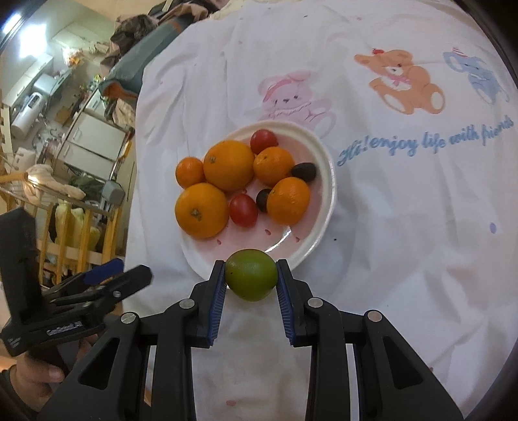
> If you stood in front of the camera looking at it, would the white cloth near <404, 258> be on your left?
yes
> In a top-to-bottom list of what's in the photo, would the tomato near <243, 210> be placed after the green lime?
no
